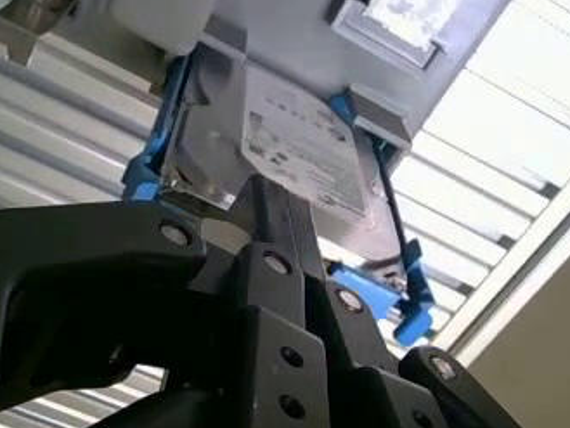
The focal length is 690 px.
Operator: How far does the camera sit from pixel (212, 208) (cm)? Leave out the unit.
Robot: 22.5
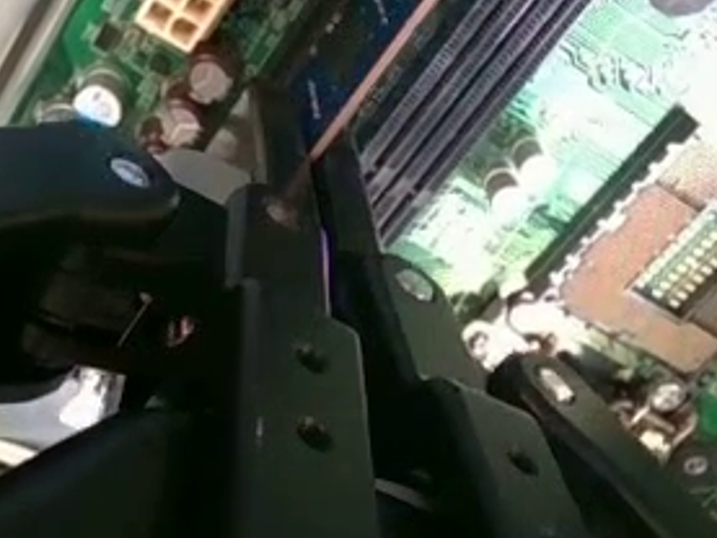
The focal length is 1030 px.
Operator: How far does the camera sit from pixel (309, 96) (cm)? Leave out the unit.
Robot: 15.1
